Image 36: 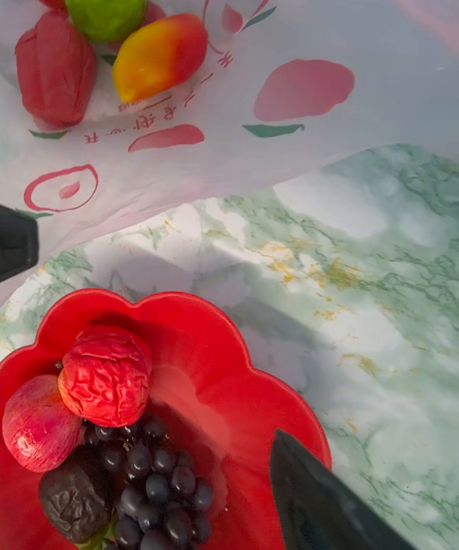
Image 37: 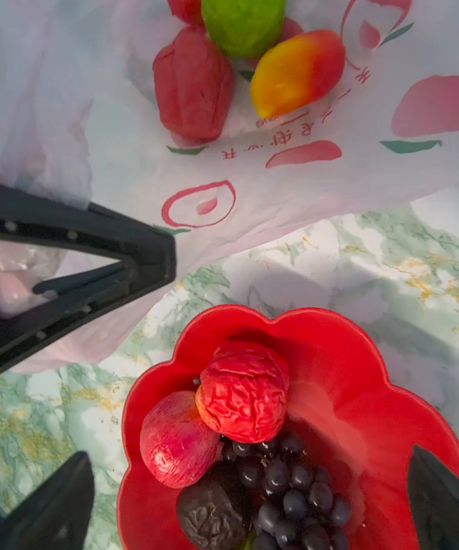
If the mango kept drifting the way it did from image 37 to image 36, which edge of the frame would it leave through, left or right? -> left
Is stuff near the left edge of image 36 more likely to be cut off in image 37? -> no
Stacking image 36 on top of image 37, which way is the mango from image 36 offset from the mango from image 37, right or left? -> left
